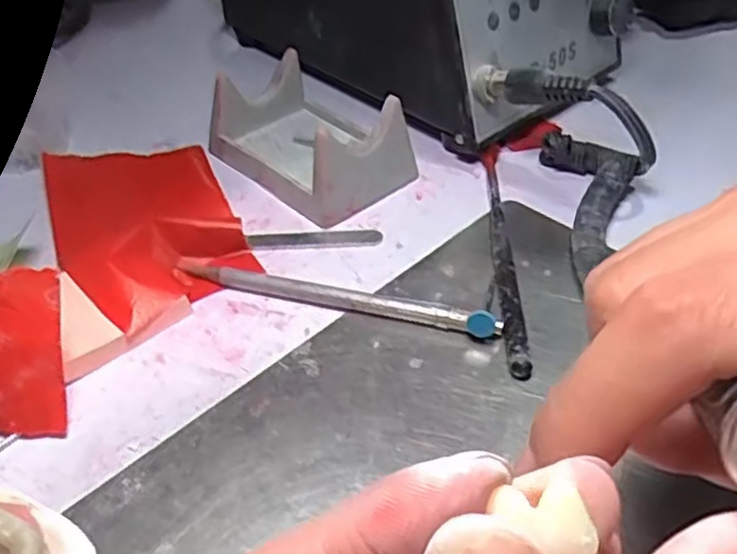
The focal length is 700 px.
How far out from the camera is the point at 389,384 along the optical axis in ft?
0.858

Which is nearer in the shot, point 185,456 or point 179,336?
point 185,456

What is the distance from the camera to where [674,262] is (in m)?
0.134

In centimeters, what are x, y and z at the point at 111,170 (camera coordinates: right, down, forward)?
(-13.6, -5.6, 37.2)

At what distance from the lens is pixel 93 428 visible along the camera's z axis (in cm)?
25.3

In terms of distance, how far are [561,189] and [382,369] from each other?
0.496 ft

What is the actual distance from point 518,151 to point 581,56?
7.7cm

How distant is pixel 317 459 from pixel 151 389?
0.239 feet

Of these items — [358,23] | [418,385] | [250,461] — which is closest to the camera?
[250,461]

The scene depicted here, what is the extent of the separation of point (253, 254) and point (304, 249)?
0.077 ft

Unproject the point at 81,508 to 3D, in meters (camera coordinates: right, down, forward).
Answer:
(-0.092, 0.075, 0.227)

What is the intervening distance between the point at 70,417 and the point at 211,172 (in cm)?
16.1

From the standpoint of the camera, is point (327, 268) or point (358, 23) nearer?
point (327, 268)

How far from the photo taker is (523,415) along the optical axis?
0.820 feet

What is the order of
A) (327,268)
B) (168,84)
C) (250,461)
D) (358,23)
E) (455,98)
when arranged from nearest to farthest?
(250,461), (327,268), (455,98), (358,23), (168,84)

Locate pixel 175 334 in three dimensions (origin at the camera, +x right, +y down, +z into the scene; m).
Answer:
(-0.078, 0.023, 0.286)

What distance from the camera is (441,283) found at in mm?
304

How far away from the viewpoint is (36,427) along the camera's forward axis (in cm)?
24.7

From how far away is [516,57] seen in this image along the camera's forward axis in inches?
14.53

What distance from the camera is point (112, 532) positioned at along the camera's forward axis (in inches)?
8.66

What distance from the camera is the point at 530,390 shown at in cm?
25.9

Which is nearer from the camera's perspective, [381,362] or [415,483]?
[415,483]

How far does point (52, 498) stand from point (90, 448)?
0.021 meters
